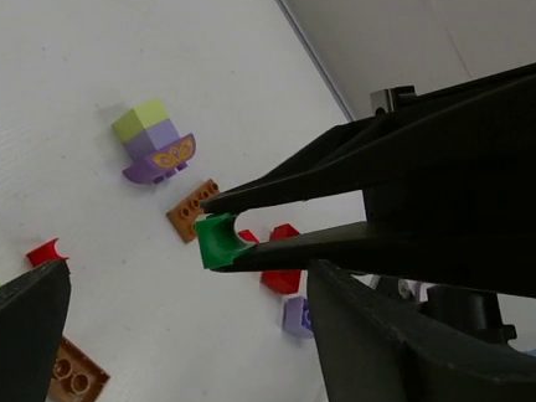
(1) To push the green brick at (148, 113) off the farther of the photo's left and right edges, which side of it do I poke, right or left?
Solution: left
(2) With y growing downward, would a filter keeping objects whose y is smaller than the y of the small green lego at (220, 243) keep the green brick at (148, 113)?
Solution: yes
